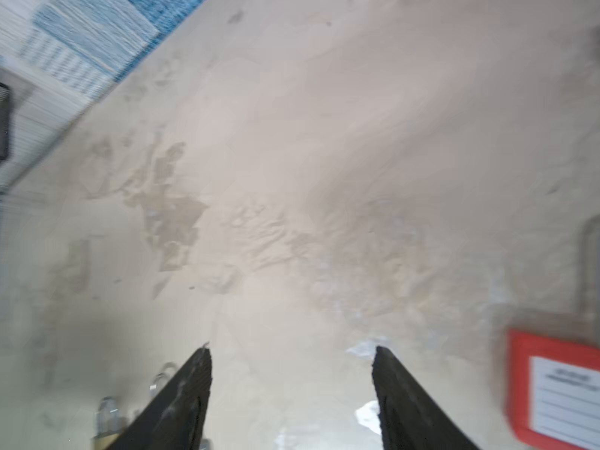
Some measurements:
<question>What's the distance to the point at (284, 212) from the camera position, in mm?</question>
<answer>~222 millimetres</answer>
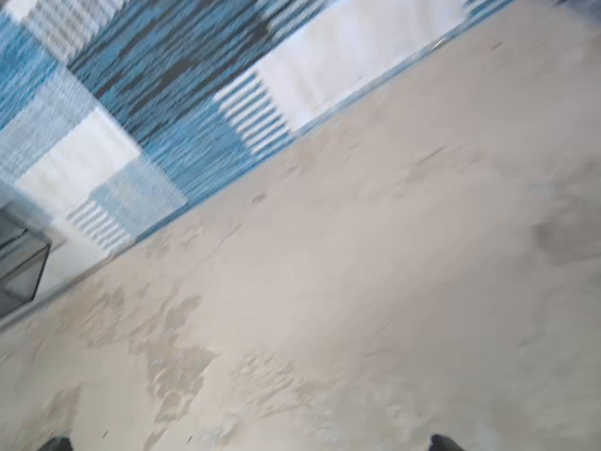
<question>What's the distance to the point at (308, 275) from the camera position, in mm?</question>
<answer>~379 millimetres</answer>
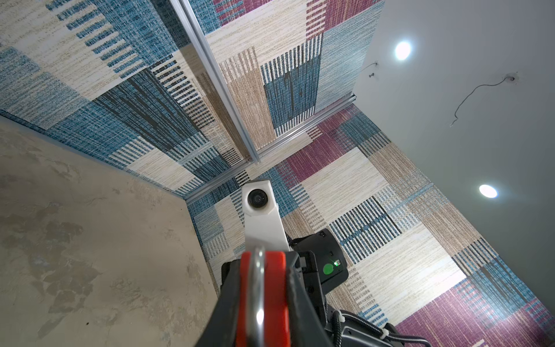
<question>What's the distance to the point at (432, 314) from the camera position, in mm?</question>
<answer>~643 millimetres</answer>
